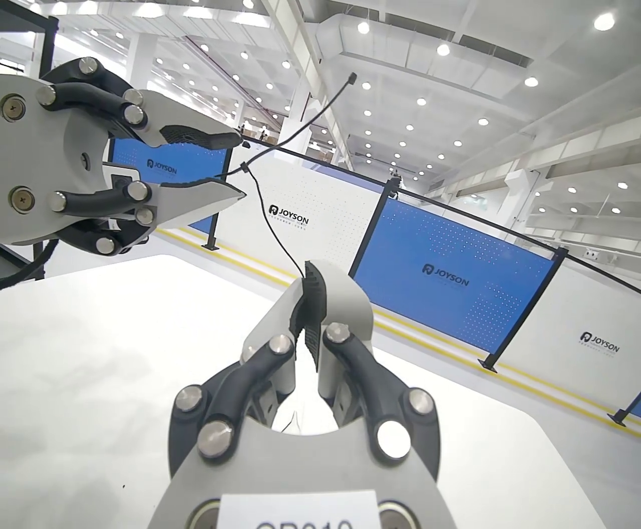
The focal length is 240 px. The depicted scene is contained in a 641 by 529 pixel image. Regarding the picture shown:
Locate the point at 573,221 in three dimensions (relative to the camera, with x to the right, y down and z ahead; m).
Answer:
(5.038, -0.829, 4.341)

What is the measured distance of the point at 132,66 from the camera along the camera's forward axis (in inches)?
166.89

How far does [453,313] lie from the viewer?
2.071 metres

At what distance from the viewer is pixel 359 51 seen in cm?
400.3

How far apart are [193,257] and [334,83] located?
4986 mm

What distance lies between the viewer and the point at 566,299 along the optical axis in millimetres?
1842

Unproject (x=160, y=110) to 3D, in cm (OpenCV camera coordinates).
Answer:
(-8.3, -8.2, 12.4)

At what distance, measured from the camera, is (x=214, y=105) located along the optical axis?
6.612m

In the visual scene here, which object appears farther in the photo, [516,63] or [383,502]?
[516,63]

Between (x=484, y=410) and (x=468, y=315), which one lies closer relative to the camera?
(x=484, y=410)

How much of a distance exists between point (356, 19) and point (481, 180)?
4.229 metres

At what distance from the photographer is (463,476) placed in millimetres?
326

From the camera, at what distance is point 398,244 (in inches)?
80.76

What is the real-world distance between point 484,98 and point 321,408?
5.402 m

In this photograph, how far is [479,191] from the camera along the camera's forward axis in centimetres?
562.8

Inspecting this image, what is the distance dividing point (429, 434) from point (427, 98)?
18.817 ft

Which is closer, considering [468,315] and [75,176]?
[75,176]
